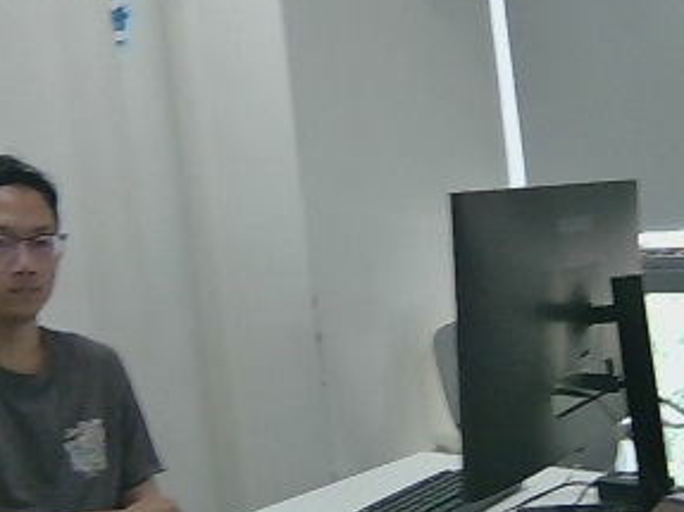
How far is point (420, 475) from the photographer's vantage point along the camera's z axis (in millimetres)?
1796

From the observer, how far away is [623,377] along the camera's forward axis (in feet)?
4.259

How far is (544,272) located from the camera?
1.252 meters

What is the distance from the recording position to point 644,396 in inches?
48.69

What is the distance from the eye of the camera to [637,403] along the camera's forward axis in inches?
48.99

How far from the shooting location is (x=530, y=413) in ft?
3.959

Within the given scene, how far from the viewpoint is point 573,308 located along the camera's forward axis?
129.4 centimetres

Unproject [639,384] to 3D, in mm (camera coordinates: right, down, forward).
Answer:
(339, 147, 1241)

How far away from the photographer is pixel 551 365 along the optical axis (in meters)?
1.249

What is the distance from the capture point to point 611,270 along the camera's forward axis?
1.366 metres
